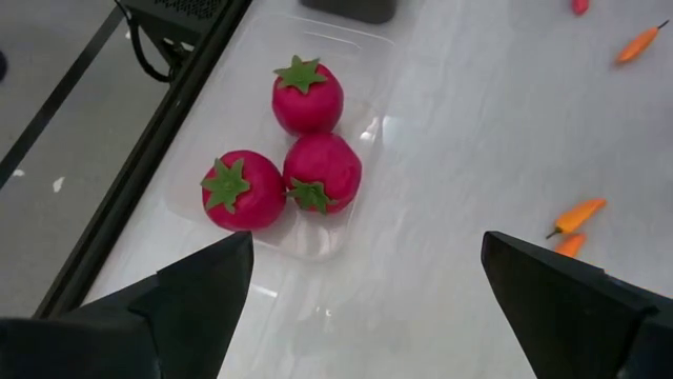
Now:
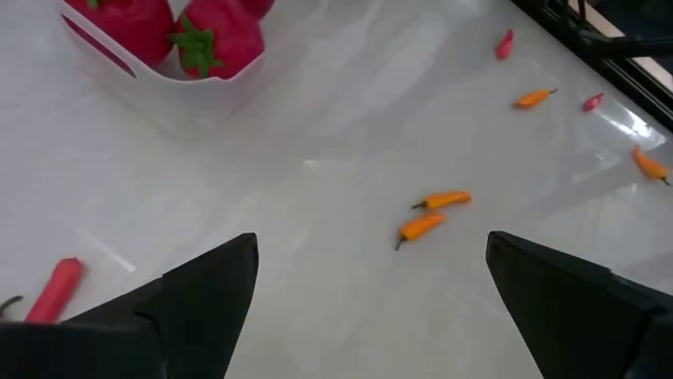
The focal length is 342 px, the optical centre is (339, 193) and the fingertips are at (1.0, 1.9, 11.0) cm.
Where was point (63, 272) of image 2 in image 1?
out of view
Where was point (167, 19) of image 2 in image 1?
[277, 181]
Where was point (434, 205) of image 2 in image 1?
[569, 229]
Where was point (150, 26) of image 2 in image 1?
[271, 198]
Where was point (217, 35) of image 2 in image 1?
[325, 183]
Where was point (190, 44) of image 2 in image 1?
[304, 194]
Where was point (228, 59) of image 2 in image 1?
[340, 195]
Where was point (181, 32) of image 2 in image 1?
[293, 188]
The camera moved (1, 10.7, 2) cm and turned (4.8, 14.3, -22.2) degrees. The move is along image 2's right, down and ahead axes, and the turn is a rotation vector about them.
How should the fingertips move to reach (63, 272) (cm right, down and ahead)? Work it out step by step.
In image 1: out of view, so can't triangulate
Depth by eye ≈ 20.1 cm
Right of the camera ≈ -16.4 cm
Down from the camera ≈ 4.7 cm
Offset = (right, down, depth) − fingertips = (-16.4, 4.7, 20.1) − (1.0, 1.9, 11.0) = (-17.4, 2.8, 9.1) cm
Between the fingers? no
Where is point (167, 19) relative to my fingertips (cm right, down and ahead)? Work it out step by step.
In image 1: (277, 181)
Lens distortion: small
Corrected for the turn = (277, 181) rotated by (-4.8, -14.3, 22.2) degrees = (190, 168)
Parallax in y = 168 − 19 = 149 px
Pixels from centre = 168 − 193 = -25 px
Depth = (focal length × move down − pixels from centre × move ahead) / parallax = (342 × 10.7 − (-25) × 2) / 149 = (3659.4 − (-50)) / 149 = 3709.4 / 149 = 24.9 cm
Right of the camera ≈ -12.7 cm
Down from the camera ≈ -12.8 cm
Offset = (right, down, depth) − fingertips = (-12.7, -12.8, 24.9) − (1.0, 1.9, 11.0) = (-13.7, -14.7, 13.9) cm
Between the fingers? no
